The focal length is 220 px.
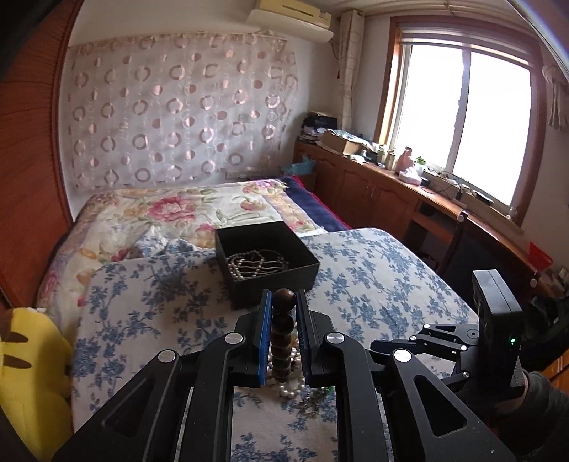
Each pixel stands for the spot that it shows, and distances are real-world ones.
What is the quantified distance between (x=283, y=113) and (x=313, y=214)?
1373 mm

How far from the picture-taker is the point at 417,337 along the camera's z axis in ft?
0.627

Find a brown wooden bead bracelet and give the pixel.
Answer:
(283, 330)

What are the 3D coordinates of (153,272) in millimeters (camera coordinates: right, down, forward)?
(-216, 51, 314)

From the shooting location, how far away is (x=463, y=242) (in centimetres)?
65.7

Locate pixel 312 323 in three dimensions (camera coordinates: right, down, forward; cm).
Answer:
(1.2, 3.5, 8.9)

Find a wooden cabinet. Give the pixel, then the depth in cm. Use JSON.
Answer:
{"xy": [377, 187], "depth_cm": 146.1}

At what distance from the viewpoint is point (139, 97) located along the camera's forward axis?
4.096 feet

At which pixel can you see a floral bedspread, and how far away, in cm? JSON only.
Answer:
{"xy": [177, 213], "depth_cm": 102.8}

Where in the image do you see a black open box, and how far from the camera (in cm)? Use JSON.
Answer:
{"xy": [267, 263], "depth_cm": 34.8}

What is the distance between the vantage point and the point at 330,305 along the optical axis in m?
0.317

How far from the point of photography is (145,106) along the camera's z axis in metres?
1.325

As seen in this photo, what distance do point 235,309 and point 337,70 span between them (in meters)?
2.690

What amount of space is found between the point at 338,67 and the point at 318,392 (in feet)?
9.168

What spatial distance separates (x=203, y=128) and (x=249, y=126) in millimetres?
453

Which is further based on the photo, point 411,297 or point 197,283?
point 411,297

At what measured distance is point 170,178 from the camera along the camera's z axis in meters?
1.813

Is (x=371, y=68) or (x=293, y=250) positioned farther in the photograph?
(x=371, y=68)

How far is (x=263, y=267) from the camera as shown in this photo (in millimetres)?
345

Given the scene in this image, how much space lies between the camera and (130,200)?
3.417 ft

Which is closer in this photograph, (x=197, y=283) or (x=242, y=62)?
(x=197, y=283)
